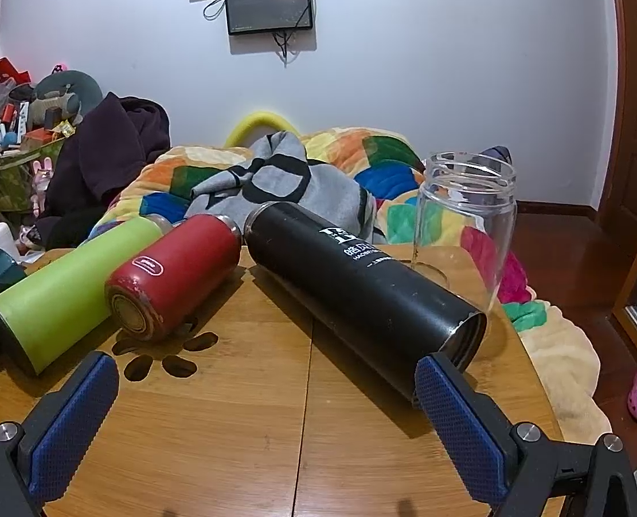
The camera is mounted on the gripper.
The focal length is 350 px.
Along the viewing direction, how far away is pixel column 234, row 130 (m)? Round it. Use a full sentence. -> Measured from the camera, pixel column 234, row 130 is 1.7 m away.
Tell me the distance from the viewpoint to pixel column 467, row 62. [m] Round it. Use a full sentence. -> The z-distance from the camera to pixel column 467, row 62 is 1.5 m.
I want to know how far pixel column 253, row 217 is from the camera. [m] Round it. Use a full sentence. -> From the viewpoint of this photo, pixel column 253, row 217 is 0.3 m away.
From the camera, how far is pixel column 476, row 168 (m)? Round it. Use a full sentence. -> From the lens, pixel column 476, row 168 is about 0.2 m away.
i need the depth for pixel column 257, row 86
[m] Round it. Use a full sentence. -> From the lens, pixel column 257, row 86 is about 1.6 m away.
